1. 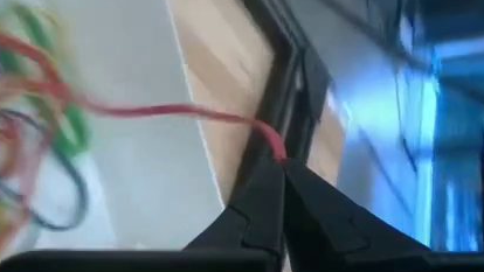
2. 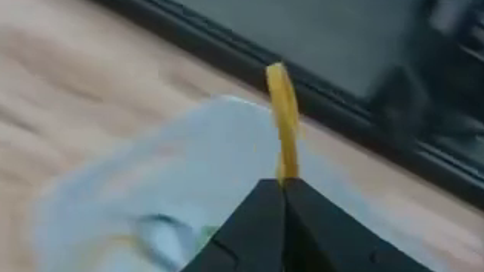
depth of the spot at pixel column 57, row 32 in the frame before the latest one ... 0.191m.
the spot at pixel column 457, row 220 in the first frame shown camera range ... 3.404m.
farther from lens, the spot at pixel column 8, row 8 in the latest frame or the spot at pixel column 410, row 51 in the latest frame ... The spot at pixel column 410, row 51 in the latest frame.
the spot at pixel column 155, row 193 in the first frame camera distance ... 0.205m.
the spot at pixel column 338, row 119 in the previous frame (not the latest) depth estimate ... 0.509m.
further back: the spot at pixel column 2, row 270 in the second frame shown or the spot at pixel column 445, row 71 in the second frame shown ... The spot at pixel column 445, row 71 in the second frame shown.
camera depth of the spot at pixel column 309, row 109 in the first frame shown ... 0.391m.
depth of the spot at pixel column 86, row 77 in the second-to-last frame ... 0.198m.
